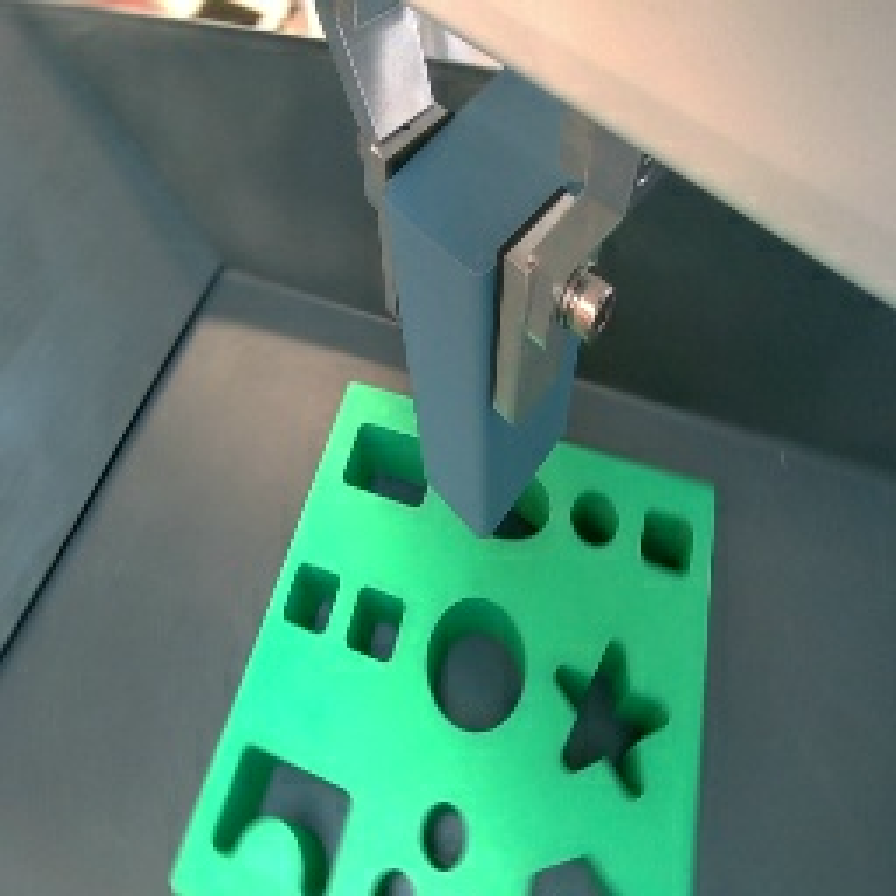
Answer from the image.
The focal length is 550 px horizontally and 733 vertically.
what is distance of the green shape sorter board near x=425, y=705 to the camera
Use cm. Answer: 28.0
